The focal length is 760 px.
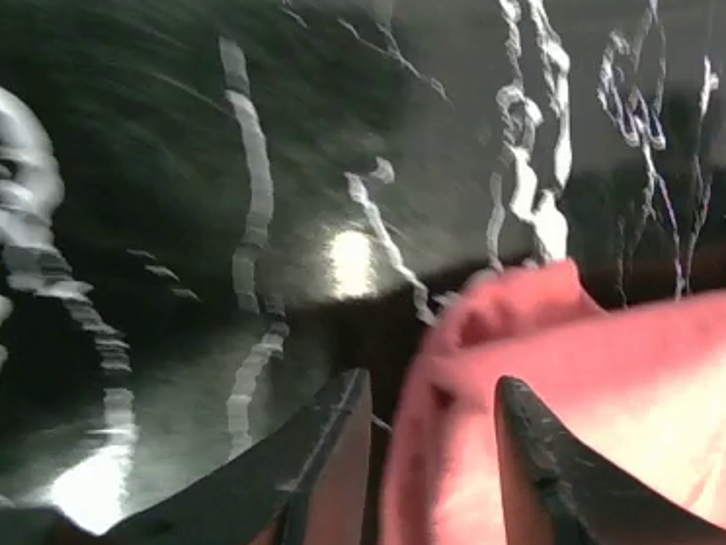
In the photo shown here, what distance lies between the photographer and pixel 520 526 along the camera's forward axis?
9.1cm

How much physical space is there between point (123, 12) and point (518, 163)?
10.3 cm

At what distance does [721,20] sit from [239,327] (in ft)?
0.60

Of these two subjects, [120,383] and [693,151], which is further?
[693,151]

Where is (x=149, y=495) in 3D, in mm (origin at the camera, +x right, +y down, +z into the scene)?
(-44, 46, 162)

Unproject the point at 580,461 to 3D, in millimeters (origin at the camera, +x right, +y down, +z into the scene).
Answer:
(28, 24, 94)

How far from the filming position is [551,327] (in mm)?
186

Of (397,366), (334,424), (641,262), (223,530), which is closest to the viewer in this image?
(223,530)

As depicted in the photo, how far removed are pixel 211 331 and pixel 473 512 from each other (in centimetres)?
6.8

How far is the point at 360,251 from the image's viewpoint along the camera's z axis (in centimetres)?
17.8

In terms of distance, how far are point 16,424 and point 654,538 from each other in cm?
11.9

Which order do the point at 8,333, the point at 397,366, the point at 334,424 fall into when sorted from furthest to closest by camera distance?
the point at 397,366, the point at 8,333, the point at 334,424

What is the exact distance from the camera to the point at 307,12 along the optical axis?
162 millimetres

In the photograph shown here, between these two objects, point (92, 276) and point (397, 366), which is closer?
point (92, 276)

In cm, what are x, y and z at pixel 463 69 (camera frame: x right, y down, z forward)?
(2.5, -4.9, 18.5)

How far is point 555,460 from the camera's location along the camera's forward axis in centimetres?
9.5

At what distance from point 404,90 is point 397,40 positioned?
11 millimetres

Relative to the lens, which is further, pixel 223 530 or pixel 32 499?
pixel 32 499

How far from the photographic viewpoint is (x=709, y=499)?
214mm

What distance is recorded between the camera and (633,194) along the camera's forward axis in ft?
0.74

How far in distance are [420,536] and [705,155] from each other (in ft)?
0.52

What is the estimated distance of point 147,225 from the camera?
152 mm

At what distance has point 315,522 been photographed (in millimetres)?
80
